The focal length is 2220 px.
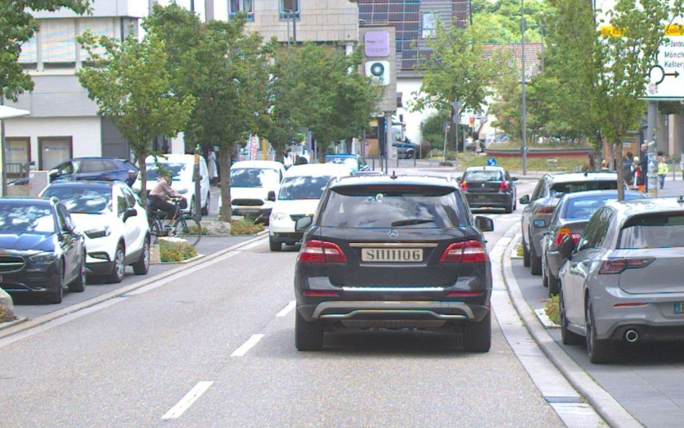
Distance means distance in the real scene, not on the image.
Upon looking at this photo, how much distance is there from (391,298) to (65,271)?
11058mm

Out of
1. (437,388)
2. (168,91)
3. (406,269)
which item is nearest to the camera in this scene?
(437,388)

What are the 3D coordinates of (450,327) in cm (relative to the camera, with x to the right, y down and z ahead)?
(102, 107, 2091)

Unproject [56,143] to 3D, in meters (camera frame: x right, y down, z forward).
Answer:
(-10.09, -2.46, 78.81)

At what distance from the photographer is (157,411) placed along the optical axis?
15.8m

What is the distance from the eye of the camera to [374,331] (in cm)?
2137

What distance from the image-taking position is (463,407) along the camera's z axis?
1627 cm

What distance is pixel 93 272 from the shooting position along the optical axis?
32.4 meters

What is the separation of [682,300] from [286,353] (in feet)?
14.1

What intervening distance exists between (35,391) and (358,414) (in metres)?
3.35

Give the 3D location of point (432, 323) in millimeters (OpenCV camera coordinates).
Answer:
(850, 1023, 20840)

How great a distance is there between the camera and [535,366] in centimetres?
1988

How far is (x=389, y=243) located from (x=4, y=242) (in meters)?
11.1

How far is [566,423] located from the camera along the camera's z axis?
15.2 meters

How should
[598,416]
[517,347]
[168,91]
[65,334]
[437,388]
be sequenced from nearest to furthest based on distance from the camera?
[598,416] → [437,388] → [517,347] → [65,334] → [168,91]

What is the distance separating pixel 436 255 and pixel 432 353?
4.28ft

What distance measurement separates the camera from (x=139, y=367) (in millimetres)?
19930

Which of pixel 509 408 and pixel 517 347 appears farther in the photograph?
pixel 517 347

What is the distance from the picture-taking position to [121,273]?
126ft

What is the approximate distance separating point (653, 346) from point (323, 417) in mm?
5156

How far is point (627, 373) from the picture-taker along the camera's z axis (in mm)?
18621

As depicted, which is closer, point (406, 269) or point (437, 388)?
point (437, 388)

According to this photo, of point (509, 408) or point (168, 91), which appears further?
point (168, 91)
